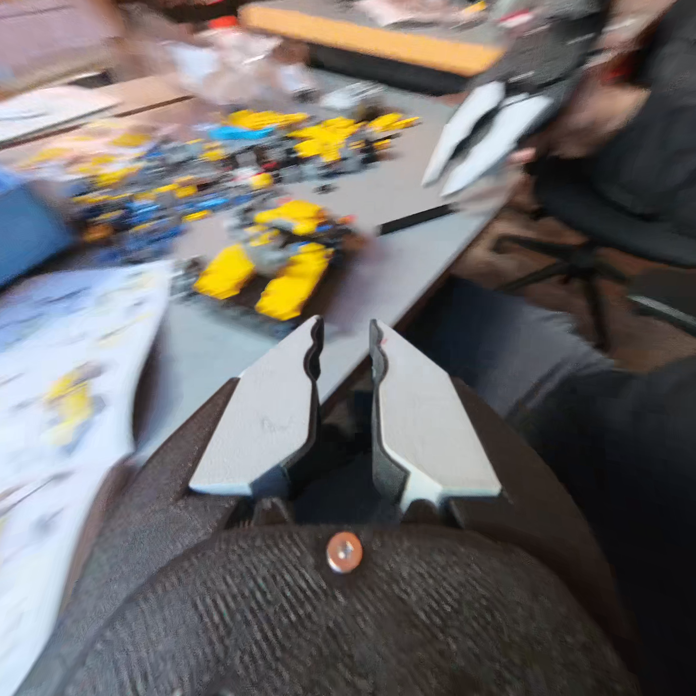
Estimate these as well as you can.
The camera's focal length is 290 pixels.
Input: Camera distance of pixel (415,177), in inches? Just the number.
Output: 14.9
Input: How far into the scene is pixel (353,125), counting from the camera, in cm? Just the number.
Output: 45.3
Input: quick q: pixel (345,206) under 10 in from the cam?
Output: no
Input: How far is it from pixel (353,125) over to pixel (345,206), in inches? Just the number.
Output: 8.6
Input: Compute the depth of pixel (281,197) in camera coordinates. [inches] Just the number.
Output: 13.5
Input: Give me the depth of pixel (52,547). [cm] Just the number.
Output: 12.8
